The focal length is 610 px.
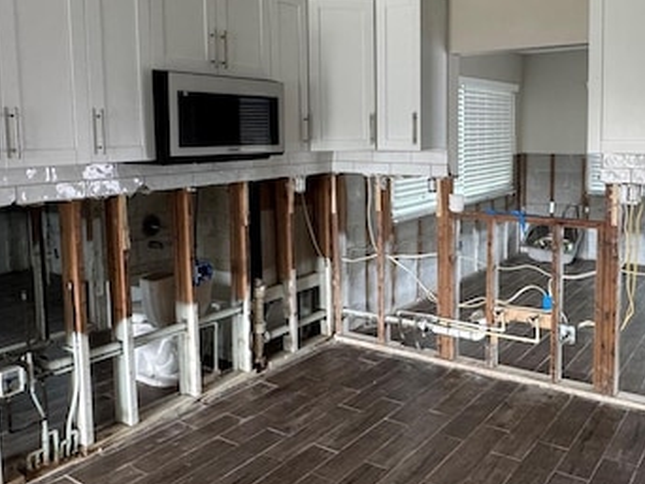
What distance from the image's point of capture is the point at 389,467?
10.3ft

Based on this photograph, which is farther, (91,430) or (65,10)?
(91,430)

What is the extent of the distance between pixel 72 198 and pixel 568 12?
2.91 metres

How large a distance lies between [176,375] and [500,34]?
10.3 feet

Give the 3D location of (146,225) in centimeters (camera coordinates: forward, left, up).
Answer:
(495, 135, 15)

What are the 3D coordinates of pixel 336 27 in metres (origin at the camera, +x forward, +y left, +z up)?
(4.01, -0.10, 1.45)

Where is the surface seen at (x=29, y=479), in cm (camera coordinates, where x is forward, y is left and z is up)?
(324, 138, -112)

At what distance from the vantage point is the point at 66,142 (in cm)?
289

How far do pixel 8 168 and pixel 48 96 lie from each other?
35cm

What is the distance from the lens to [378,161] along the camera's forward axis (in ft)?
14.2

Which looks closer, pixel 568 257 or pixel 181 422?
pixel 181 422

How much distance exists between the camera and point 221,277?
4.94m

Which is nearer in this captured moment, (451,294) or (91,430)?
(91,430)

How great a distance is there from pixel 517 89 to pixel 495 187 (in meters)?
1.31

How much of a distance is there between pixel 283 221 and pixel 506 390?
191 centimetres

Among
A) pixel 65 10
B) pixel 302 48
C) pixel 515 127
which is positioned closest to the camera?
pixel 65 10

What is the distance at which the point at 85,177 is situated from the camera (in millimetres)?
3065

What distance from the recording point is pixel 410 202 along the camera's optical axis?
580cm

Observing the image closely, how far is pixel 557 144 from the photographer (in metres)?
7.34

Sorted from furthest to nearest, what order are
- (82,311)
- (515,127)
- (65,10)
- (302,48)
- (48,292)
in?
(515,127)
(48,292)
(302,48)
(82,311)
(65,10)

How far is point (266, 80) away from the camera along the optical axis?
145 inches

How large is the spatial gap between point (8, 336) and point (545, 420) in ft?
14.0

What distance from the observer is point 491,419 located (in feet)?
11.7
